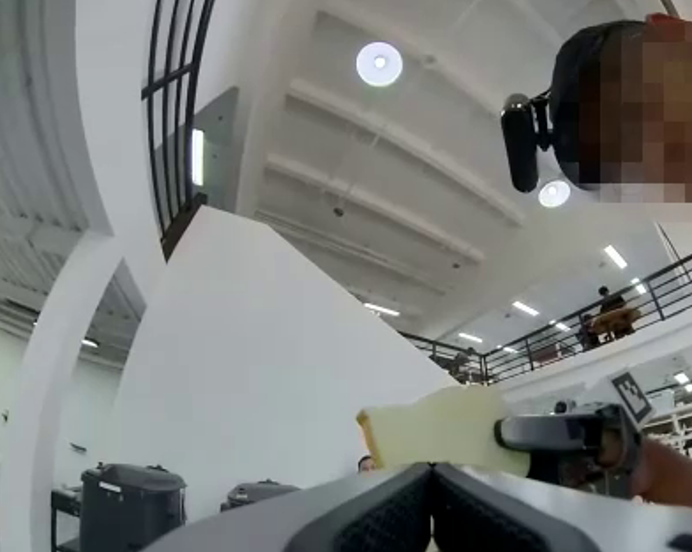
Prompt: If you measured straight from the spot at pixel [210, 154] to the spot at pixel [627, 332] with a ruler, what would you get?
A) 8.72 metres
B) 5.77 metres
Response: A

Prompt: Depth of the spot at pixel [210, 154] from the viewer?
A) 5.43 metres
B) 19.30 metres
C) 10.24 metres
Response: A

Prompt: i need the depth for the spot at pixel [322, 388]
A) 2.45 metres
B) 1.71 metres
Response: A

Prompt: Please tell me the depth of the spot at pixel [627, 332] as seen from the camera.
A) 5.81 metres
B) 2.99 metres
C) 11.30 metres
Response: B

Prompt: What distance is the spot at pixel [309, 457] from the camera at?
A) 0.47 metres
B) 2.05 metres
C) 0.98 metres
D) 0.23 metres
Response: B

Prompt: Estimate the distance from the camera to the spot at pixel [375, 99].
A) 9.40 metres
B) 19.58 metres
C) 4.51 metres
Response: C

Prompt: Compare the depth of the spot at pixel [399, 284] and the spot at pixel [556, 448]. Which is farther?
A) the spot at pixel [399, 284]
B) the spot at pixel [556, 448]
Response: A

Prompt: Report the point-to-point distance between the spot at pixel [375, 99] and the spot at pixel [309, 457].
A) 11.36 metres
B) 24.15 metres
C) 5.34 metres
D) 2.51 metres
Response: C

